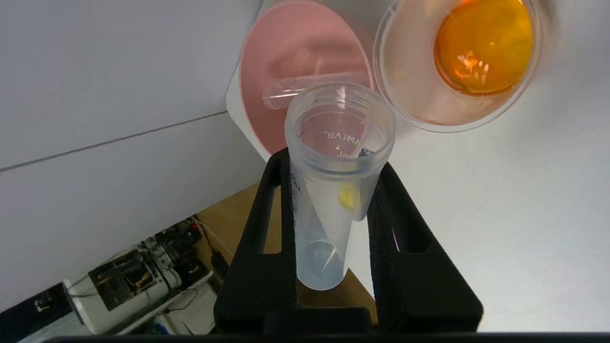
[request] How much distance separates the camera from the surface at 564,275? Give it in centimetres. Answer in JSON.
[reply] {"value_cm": 25.0}
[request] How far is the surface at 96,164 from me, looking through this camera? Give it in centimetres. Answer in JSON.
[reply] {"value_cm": 37.0}
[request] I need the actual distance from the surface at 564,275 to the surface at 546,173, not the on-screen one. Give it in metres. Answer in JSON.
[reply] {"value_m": 0.090}
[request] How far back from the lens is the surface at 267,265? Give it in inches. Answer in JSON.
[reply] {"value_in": 3.0}
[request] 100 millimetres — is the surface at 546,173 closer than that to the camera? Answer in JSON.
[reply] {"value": false}
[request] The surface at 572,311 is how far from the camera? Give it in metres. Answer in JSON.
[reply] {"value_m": 0.255}
